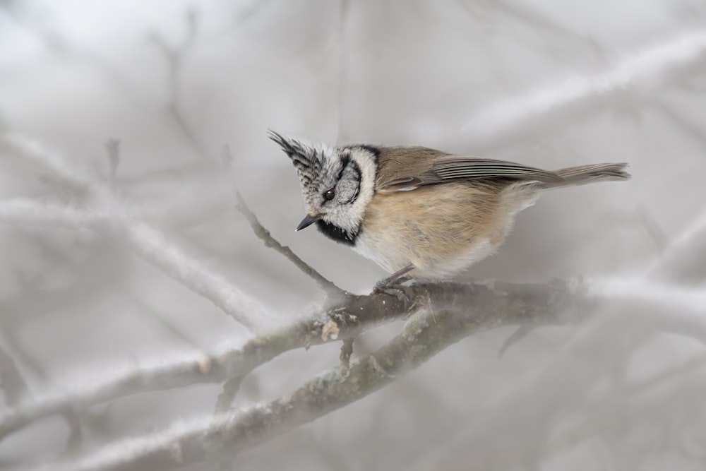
* **extra depth of the small bird seen at (420, 200) over the thin twig seen at (276, 243):** 2.3 in
* **camera distance difference the point at (438, 71) vs the point at (443, 230):** 2.6 in
* **estimated depth of the point at (647, 51):** 14.6 in
* **camera depth of the point at (364, 239):** 13.0 in
* **3D dist the small bird seen at (420, 200) to the thin twig seen at (276, 243):** 3.0 in
